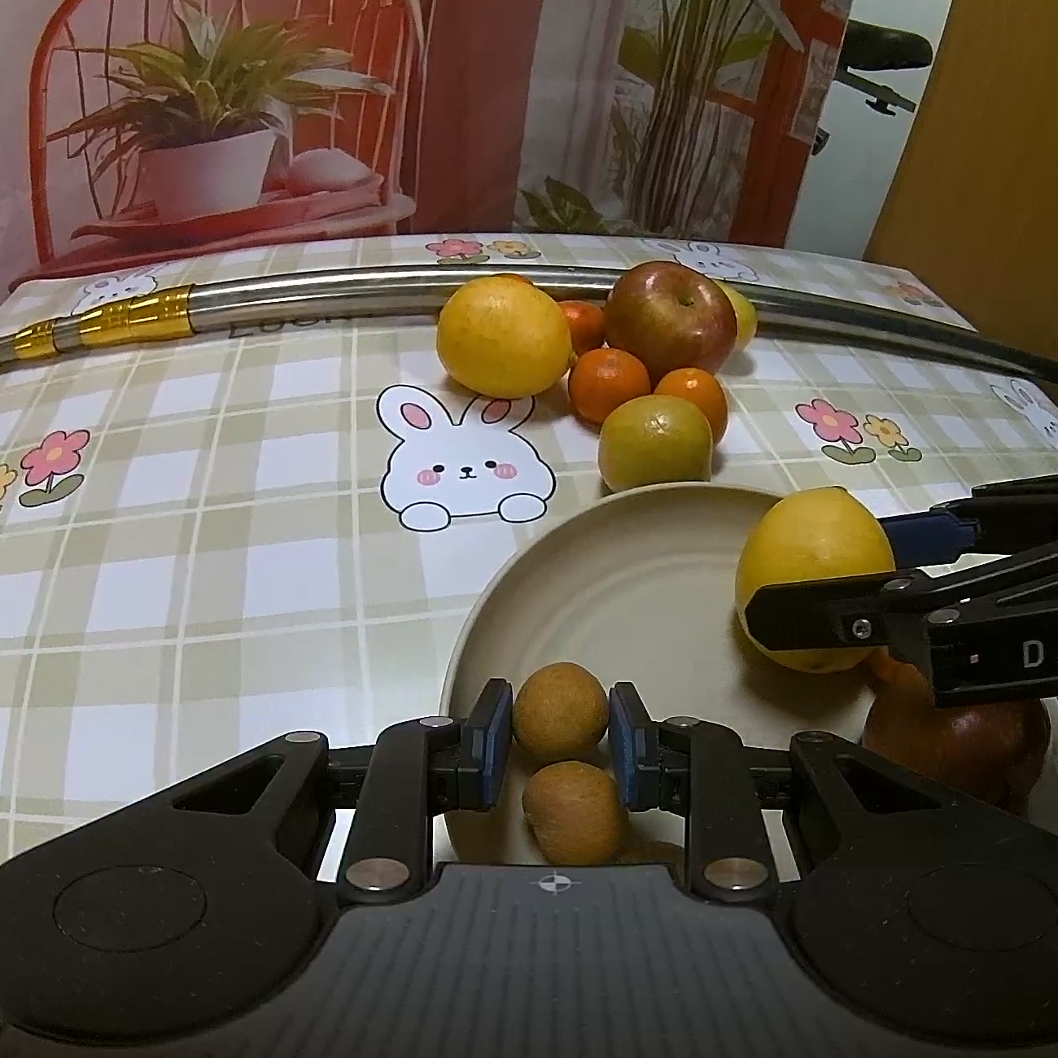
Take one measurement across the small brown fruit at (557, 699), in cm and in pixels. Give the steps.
Physical size: about 2.4 cm
Opposite edges: (552, 664), (568, 758)
Apparent size = sqrt((568 - 552)^2 + (758 - 664)^2) = 95 px
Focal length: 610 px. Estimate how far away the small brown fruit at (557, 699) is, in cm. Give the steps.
Depth = focal length * physical size / apparent size = 610 * 2.4 / 95 = 15.4 cm
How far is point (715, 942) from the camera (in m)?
0.05
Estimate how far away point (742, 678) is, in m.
0.20
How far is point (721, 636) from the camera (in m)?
0.21
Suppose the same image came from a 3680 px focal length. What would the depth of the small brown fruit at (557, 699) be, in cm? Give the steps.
Depth = focal length * physical size / apparent size = 3680 * 2.4 / 95 = 93.0 cm
